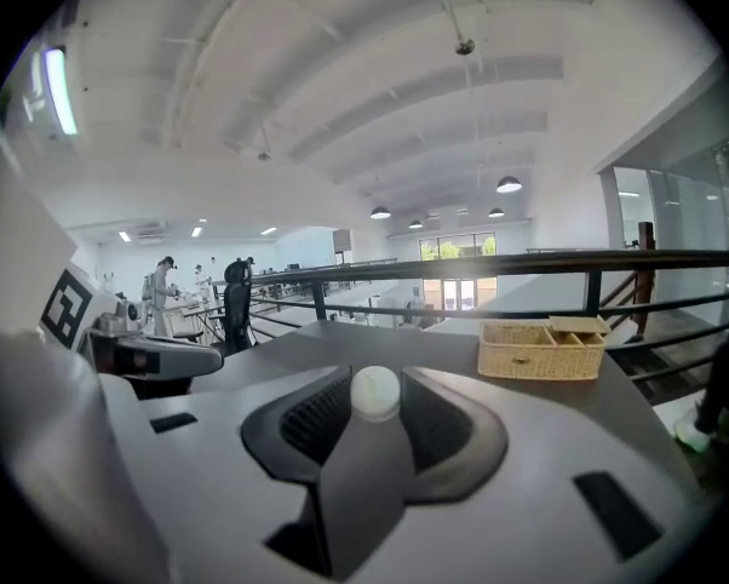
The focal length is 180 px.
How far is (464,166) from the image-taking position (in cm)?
391.0

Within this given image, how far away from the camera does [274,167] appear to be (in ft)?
11.649

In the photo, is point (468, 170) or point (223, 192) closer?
point (223, 192)

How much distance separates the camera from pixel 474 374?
0.397m

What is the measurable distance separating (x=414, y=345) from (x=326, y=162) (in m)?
5.217

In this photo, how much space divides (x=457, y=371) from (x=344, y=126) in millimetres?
4285

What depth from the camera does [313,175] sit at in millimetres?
4437

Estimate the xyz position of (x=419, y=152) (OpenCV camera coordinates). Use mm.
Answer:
(1303, -3397, 3574)

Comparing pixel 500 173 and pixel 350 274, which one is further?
pixel 500 173

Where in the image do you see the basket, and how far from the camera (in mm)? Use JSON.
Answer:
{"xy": [541, 347], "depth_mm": 290}

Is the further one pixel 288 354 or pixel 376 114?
pixel 376 114

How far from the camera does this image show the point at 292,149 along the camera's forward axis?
3414mm

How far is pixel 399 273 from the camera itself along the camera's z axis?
2.709 ft

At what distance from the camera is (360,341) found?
711mm

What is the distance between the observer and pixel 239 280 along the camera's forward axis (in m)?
1.241

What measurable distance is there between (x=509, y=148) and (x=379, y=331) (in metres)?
5.431

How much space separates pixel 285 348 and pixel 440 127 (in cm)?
471.9

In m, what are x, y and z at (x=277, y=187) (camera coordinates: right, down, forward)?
(-2.111, -2.465, 3.753)
